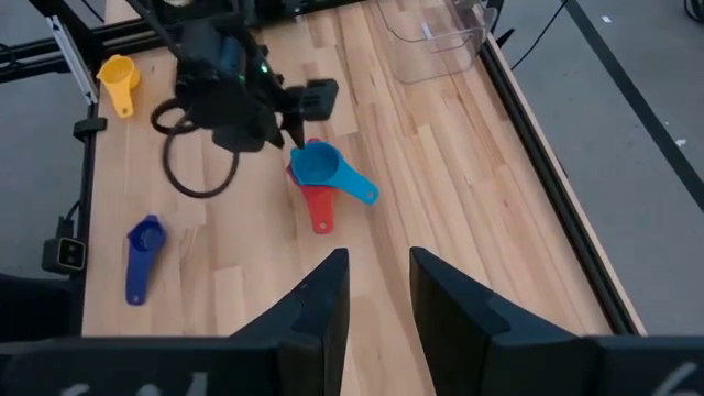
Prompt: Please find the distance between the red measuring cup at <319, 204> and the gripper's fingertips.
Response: roughly 40.2 centimetres

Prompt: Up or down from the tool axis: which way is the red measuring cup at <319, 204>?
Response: down

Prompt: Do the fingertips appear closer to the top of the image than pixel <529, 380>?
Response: yes

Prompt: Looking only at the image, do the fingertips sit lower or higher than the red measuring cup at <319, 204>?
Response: lower

